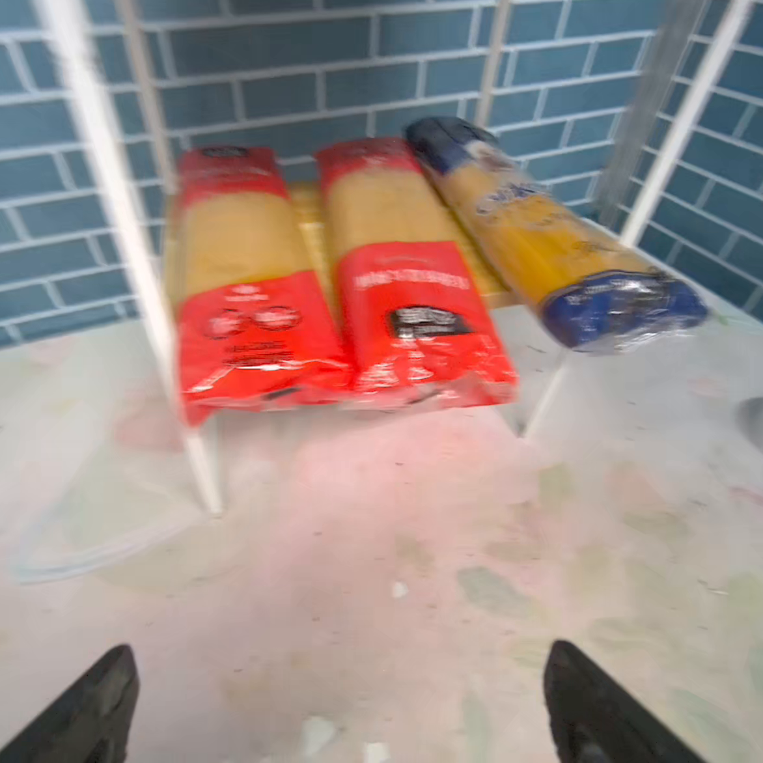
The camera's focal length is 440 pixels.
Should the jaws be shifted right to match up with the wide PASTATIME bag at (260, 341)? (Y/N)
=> N.
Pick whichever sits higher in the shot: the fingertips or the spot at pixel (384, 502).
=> The spot at pixel (384, 502).
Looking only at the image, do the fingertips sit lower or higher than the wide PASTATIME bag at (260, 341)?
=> Lower.
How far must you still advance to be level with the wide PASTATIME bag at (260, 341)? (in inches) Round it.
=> Around 5 inches.
